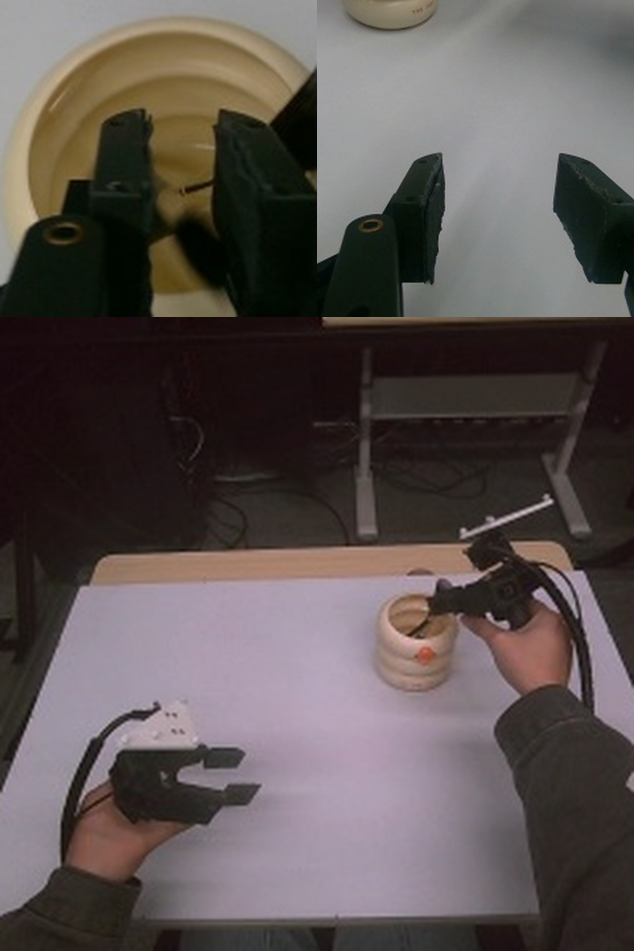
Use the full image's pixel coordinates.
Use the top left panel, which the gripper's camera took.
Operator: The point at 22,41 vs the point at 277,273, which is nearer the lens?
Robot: The point at 277,273
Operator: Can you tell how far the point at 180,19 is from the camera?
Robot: ~15.6 cm
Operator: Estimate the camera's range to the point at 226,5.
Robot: ~27.3 cm
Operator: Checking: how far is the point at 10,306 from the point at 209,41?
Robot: ~11.8 cm
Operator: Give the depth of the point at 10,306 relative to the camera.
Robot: ~5.8 cm
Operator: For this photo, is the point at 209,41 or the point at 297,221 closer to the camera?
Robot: The point at 297,221
